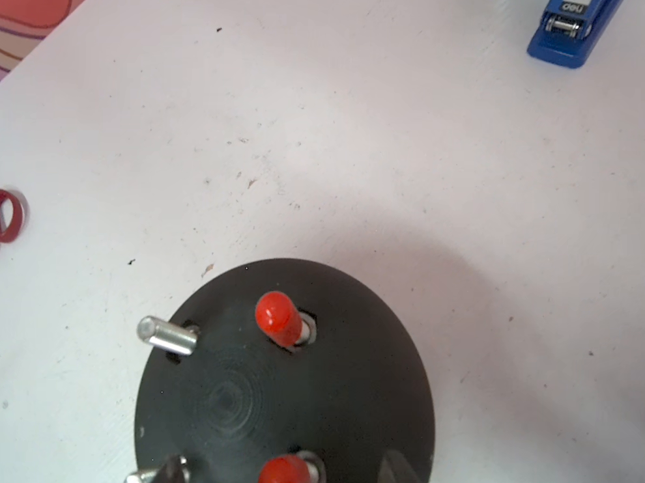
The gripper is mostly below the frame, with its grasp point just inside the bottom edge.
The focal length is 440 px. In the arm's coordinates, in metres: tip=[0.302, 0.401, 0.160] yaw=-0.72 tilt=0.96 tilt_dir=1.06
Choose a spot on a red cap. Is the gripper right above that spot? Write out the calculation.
Red cap: pixel (279, 319)
Going straight down, the gripper lands at: (315, 475)
Offset right in the image ≈ -0.008 m
Offset up in the image ≈ 0.037 m
Image right, in the arm's axes = (cos(yaw), sin(yaw)) = (cos(-0.72), sin(-0.72)) = (0.752, -0.659)
Image up, in the arm's axes = (-sin(yaw), cos(yaw)) = (0.659, 0.752)
Move = offset right × image right + offset up × image up = -0.008 × (0.752, -0.659) + 0.037 × (0.659, 0.752) = (0.018, 0.033) m
Goal = tip + move = (0.302, 0.401) + (0.018, 0.033) = (0.320, 0.434) m
Distance to move = √(0.018² + 0.033²) = 0.038 m
Lined up (within 0.02 m)? 0.038 ≥ 0.02, so no
